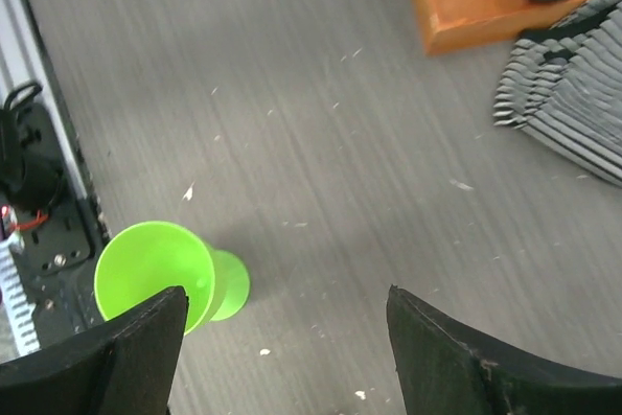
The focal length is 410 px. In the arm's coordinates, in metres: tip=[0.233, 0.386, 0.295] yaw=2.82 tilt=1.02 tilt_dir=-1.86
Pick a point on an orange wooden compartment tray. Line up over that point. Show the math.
Orange wooden compartment tray: pixel (458, 19)
Spot straight below the gripper: (303, 302)
Gap right in the picture ~ 0.155 m
Gap up in the picture ~ 0.278 m
Picture right, in the arm's axes = (cos(yaw), sin(yaw)) = (cos(2.82), sin(2.82)) = (-0.949, 0.316)
Picture up, in the arm's axes = (-sin(yaw), cos(yaw)) = (-0.316, -0.949)
Move = gap right * picture right + gap up * picture up = 0.155 * (-0.949, 0.316) + 0.278 * (-0.316, -0.949) = (-0.235, -0.215) m
Target = tip + move = (0.233, 0.386) + (-0.235, -0.215) = (-0.002, 0.171) m
Distance to move = sqrt((-0.235)**2 + (-0.215)**2) = 0.319 m
Lined up already (within 0.02 m)? 0.319 >= 0.02, so no
